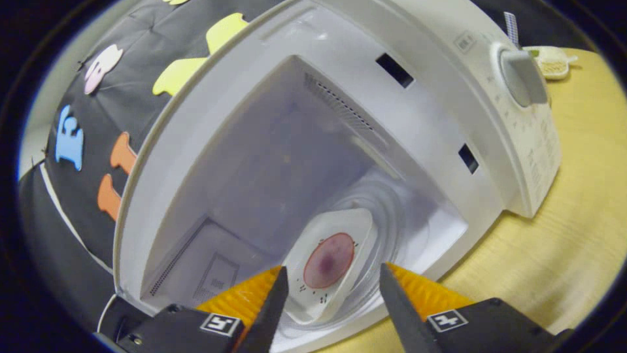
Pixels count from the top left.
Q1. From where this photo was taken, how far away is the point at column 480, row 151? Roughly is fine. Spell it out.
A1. Eleven centimetres

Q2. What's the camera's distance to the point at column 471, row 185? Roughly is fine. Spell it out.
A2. Eleven centimetres

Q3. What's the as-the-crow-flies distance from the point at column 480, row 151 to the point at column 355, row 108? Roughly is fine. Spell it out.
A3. Nine centimetres

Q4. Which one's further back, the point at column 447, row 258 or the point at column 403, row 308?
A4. The point at column 447, row 258

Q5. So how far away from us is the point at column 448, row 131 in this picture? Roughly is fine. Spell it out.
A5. Ten centimetres

